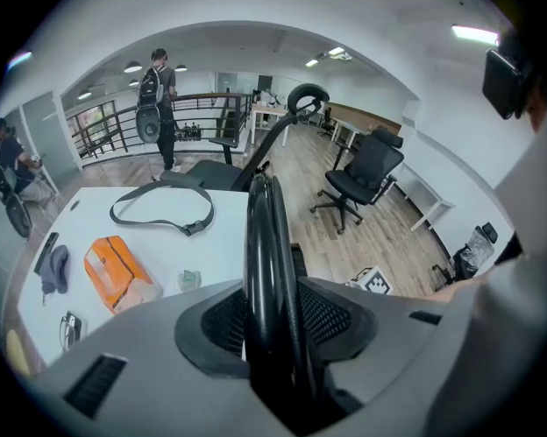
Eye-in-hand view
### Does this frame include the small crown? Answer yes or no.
no

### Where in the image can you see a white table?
(214, 250)

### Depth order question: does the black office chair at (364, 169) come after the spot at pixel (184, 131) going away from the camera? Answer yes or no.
no

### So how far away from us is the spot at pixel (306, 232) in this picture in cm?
131.1

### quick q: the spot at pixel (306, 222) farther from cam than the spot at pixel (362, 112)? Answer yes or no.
no

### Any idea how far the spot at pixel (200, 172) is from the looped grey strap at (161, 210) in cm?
76.7

